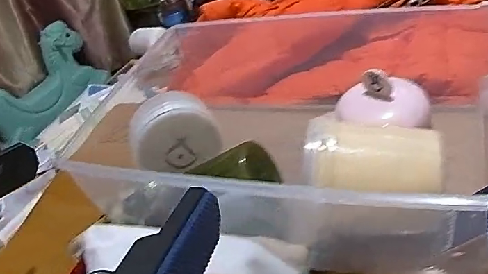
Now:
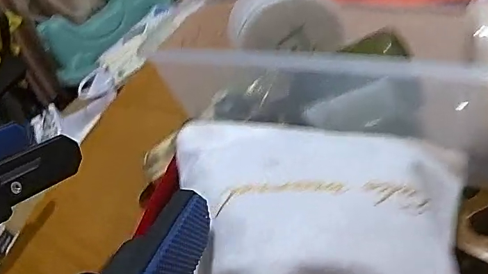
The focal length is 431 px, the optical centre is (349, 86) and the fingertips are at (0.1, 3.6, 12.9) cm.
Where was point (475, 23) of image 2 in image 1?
[311, 139]
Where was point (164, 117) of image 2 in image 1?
[86, 209]
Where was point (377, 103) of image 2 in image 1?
[230, 210]
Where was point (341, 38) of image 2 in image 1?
[219, 146]
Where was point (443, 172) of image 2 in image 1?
[281, 264]
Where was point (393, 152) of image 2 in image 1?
[237, 250]
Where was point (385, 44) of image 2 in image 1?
[240, 158]
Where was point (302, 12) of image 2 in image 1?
[185, 125]
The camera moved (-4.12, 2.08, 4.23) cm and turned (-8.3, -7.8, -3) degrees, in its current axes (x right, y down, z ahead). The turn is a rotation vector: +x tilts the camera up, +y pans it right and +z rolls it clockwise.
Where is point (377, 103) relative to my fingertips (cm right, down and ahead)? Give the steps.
In image 1: (230, 210)
Lens distortion: too large to triangulate
Depth by eye: about 16.2 cm
Right of the camera = (x - centre x) * depth / focal length = (377 - 349) * 16.2 / 431 = 1.1 cm
Down from the camera = (y - centre y) * depth / focal length = (103 - 86) * 16.2 / 431 = 0.6 cm
From the fingertips = (right, down, depth) - fingertips = (1.1, 0.6, 16.2) - (0.1, 3.6, 12.9) = (1.0, -3.0, 3.3) cm
Would the fingertips close on that exact spot? no
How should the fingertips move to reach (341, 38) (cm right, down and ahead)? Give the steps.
In image 1: (219, 146)
Lens distortion: too large to triangulate
Depth by eye: about 23.7 cm
Right of the camera = (x - centre x) * depth / focal length = (341 - 349) * 23.7 / 431 = -0.4 cm
Down from the camera = (y - centre y) * depth / focal length = (38 - 86) * 23.7 / 431 = -2.6 cm
From the fingertips = (right, down, depth) - fingertips = (-0.4, -2.6, 23.7) - (0.1, 3.6, 12.9) = (-0.5, -6.2, 10.8) cm
Would the fingertips close on that exact spot? no
